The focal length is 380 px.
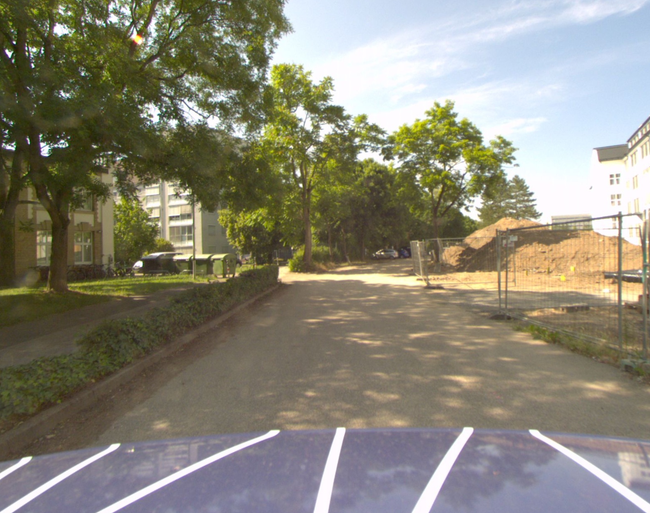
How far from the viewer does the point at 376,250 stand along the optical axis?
58.1 m

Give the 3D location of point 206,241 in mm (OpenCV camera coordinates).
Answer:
(-16638, -2280, 54606)

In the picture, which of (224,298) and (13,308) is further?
(13,308)

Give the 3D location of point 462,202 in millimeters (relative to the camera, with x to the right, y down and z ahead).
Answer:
(10280, -3977, 27163)

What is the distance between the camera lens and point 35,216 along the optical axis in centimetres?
2342

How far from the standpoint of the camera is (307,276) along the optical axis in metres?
24.0

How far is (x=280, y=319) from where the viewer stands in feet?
31.5

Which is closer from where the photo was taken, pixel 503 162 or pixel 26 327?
pixel 26 327

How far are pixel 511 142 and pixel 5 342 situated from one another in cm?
2620

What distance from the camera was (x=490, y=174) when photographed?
22524 mm

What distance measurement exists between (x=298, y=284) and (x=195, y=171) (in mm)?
11407

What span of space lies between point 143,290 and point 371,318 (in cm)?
1037

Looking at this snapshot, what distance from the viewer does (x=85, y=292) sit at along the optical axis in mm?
15577

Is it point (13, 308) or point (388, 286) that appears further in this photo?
point (388, 286)

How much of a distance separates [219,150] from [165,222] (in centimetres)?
4933

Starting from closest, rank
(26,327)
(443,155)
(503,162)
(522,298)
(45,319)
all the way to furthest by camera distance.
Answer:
(26,327) → (45,319) → (522,298) → (503,162) → (443,155)

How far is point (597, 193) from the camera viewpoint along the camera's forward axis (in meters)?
74.9

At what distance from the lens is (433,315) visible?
991 cm

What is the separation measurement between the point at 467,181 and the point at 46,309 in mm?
24294

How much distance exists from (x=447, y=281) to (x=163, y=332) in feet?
49.6

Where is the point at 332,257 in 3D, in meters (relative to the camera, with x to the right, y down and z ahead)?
(0.74, 0.07, 32.50)

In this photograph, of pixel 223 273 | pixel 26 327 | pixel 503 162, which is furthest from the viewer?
pixel 503 162

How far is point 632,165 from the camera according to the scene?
62215mm
